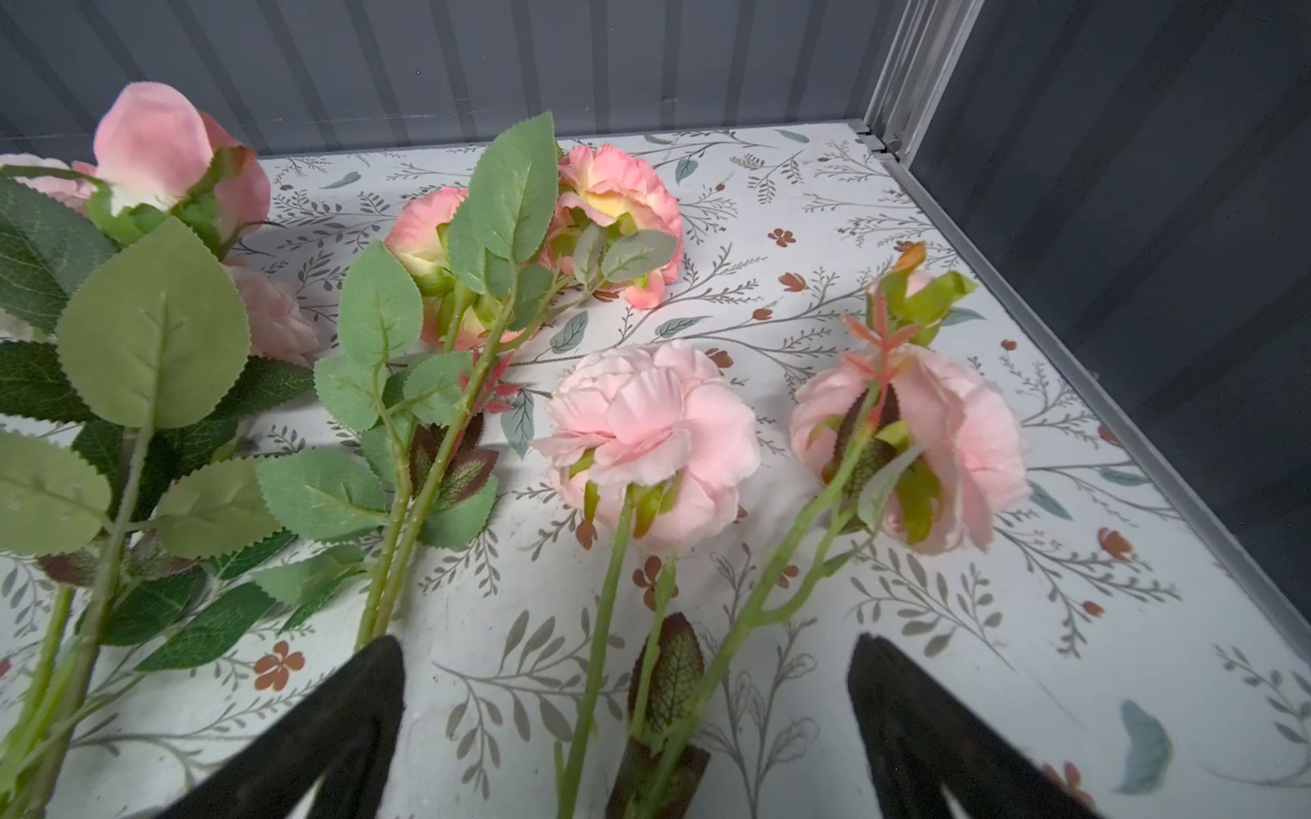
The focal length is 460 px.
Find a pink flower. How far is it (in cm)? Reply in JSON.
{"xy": [644, 407], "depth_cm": 14.3}
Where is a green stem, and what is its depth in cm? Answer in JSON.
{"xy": [657, 624], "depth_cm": 13.3}
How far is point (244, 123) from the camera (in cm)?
37.7
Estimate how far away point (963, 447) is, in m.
0.142
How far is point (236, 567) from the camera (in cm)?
16.4
